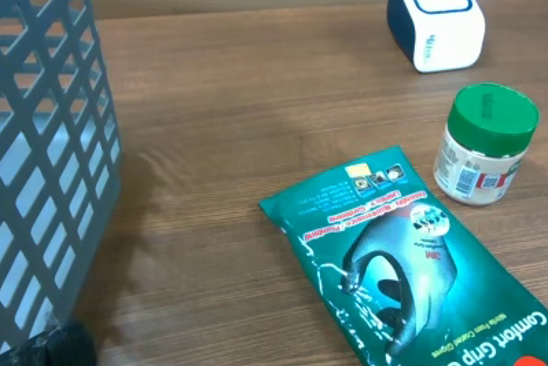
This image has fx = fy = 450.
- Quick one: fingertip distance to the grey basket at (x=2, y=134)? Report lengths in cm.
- Looks like 18.0 centimetres.
